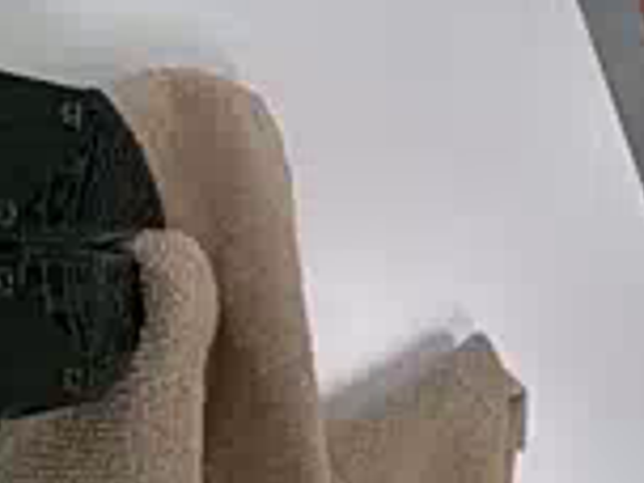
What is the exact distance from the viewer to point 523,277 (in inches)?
18.19

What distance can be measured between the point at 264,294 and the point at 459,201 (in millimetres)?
154

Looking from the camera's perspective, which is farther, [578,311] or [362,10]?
[578,311]

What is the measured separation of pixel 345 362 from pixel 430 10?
0.572 ft

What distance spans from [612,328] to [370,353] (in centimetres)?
18.0

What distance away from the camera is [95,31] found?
13.17 inches

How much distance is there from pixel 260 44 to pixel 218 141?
77mm

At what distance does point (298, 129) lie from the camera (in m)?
0.385

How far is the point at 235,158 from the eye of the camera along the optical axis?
0.316 metres

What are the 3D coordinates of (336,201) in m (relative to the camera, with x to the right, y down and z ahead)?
(0.008, -0.017, 0.393)

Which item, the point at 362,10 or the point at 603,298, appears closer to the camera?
the point at 362,10

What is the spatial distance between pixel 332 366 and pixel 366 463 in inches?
1.68

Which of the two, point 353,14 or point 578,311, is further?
point 578,311

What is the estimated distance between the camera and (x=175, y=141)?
12.36 inches

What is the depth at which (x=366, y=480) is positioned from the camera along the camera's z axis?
14.36 inches

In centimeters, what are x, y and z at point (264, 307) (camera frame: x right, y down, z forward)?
(-1.8, 2.2, 31.4)

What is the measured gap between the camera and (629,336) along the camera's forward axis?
51.3 cm

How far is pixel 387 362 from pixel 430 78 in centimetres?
13.6

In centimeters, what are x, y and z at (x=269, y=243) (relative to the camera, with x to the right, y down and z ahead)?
(-1.7, 0.1, 31.6)

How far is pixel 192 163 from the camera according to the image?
1.033 ft

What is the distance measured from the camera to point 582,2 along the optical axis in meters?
1.947
